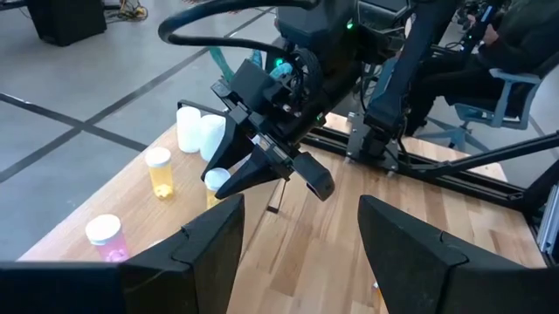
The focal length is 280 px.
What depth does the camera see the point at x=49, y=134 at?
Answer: around 181.7 centimeters
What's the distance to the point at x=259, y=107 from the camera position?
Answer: around 26.8 centimeters
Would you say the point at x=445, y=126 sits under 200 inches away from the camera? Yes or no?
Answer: yes
